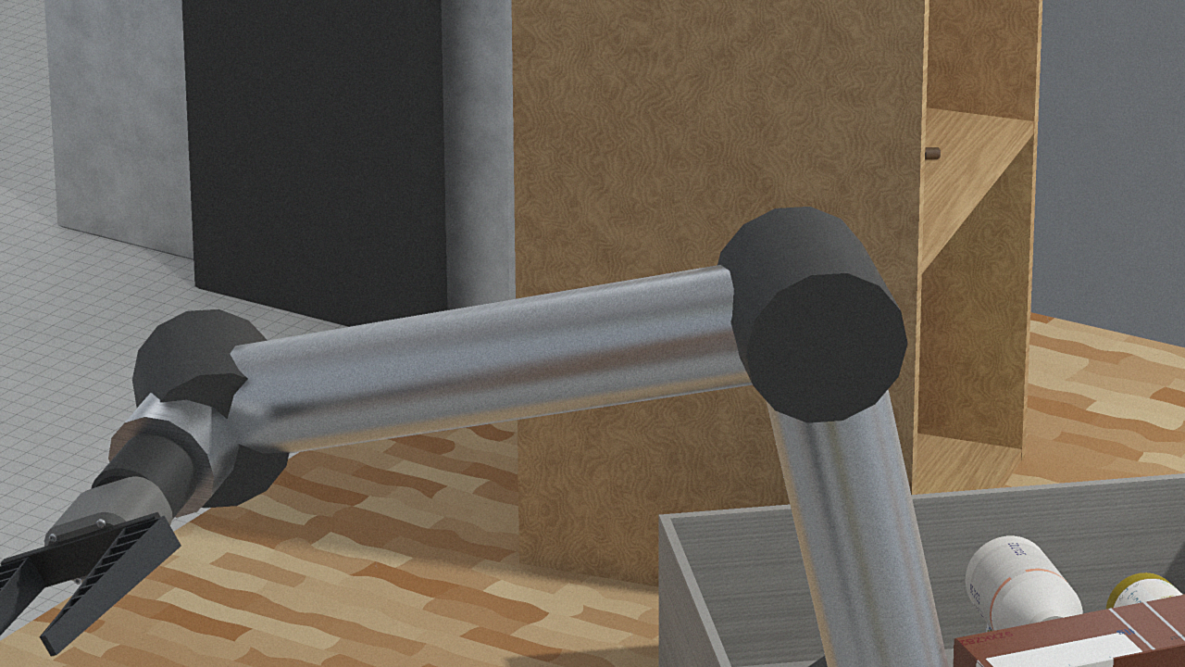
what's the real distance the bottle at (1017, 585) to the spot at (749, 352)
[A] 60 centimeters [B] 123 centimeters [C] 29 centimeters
A
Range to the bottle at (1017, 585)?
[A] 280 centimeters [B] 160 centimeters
A
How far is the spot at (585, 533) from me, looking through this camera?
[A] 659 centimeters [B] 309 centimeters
B
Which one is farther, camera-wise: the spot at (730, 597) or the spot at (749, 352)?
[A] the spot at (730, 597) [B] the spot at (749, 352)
A
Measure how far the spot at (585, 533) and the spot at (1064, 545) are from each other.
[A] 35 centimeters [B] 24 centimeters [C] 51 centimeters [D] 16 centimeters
A
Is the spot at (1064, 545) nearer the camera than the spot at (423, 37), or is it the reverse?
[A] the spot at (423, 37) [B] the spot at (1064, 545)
B
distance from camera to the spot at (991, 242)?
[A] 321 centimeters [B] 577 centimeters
A
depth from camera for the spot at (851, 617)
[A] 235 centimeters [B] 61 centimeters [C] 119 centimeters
A
